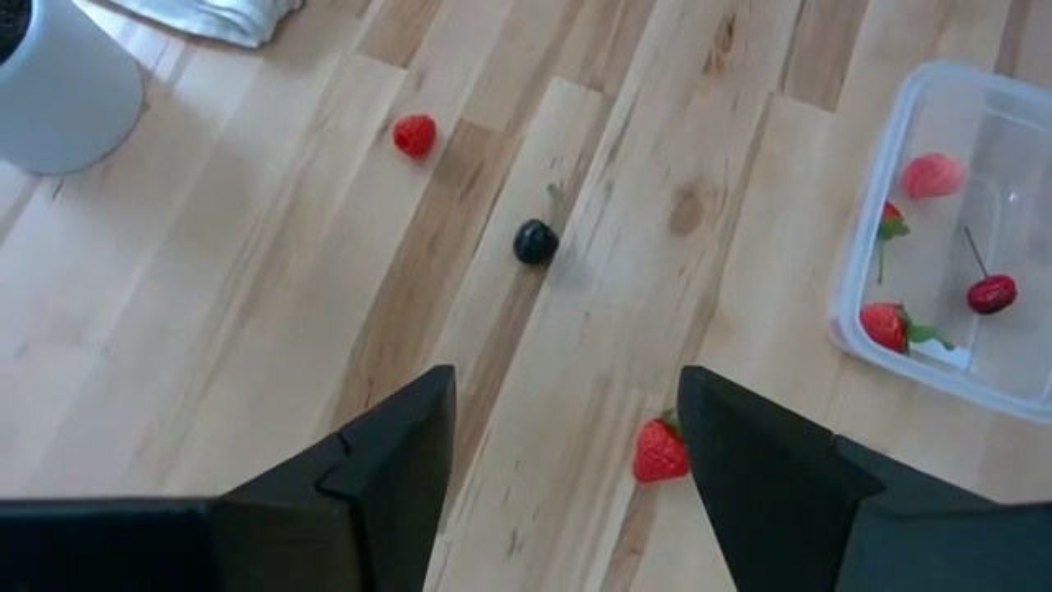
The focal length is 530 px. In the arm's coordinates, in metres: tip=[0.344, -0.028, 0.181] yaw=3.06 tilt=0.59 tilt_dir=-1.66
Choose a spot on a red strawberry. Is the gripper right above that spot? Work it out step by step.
Red strawberry: at (659, 462)
Where the gripper would land: (549, 418)
Gap right in the picture ≈ 0.055 m
Gap up in the picture ≈ -0.024 m
Picture right, in the arm's axes = (cos(yaw), sin(yaw)) = (cos(3.06), sin(3.06)) = (-0.997, 0.082)
Picture up, in the arm's axes = (-sin(yaw), cos(yaw)) = (-0.082, -0.997)
Move = gap right × picture right + gap up × picture up = 0.055 × (-0.997, 0.082) + (-0.024) × (-0.082, -0.997) = (-0.053, 0.028) m
Target = tip + move = (0.344, -0.028) + (-0.053, 0.028) = (0.291, 0.000) m
Length of the move = √((-0.053)² + 0.028²) = 0.060 m
Lined up (within 0.02 m)? 0.060 ≥ 0.02, so no
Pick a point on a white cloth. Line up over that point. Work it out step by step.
White cloth: at (239, 23)
Where the gripper would land: (549, 418)
Gap right in the picture ≈ -0.190 m
Gap up in the picture ≈ 0.239 m
Picture right, in the arm's axes = (cos(yaw), sin(yaw)) = (cos(3.06), sin(3.06)) = (-0.997, 0.082)
Picture up, in the arm's axes = (-sin(yaw), cos(yaw)) = (-0.082, -0.997)
Move = gap right × picture right + gap up × picture up = -0.190 × (-0.997, 0.082) + 0.239 × (-0.082, -0.997) = (0.170, -0.254) m
Target = tip + move = (0.344, -0.028) + (0.170, -0.254) = (0.514, -0.282) m
Length of the move = √(0.170² + (-0.254)²) = 0.306 m
Already lined up (within 0.02 m)? 0.306 ≥ 0.02, so no
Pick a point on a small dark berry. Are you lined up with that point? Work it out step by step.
Small dark berry: at (535, 247)
Where the gripper would land: (549, 418)
Gap right in the picture ≈ -0.008 m
Gap up in the picture ≈ 0.094 m
Picture right, in the arm's axes = (cos(yaw), sin(yaw)) = (cos(3.06), sin(3.06)) = (-0.997, 0.082)
Picture up, in the arm's axes = (-sin(yaw), cos(yaw)) = (-0.082, -0.997)
Move = gap right × picture right + gap up × picture up = -0.008 × (-0.997, 0.082) + 0.094 × (-0.082, -0.997) = (0.000, -0.094) m
Target = tip + move = (0.344, -0.028) + (0.000, -0.094) = (0.344, -0.122) m
Length of the move = √(0.000² + (-0.094)²) = 0.094 m
Lined up (within 0.02 m)? 0.094 ≥ 0.02, so no
